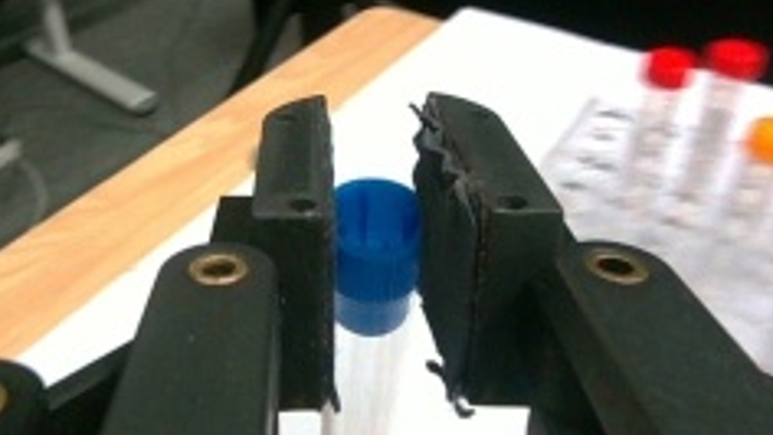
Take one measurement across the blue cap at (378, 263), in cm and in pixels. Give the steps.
Real span: about 2.1 cm
Endpoints: (378, 178), (378, 335)
Apparent span = 335 - 178 = 157 px
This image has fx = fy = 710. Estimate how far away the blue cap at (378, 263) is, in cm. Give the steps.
Depth = focal length * real span / apparent span = 710 * 2.1 / 157 = 9.5 cm
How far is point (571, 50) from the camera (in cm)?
58.3
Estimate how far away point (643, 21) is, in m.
1.080
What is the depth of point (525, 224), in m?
0.073
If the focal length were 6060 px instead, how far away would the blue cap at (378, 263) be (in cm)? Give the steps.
Depth = focal length * real span / apparent span = 6060 * 2.1 / 157 = 81.1 cm
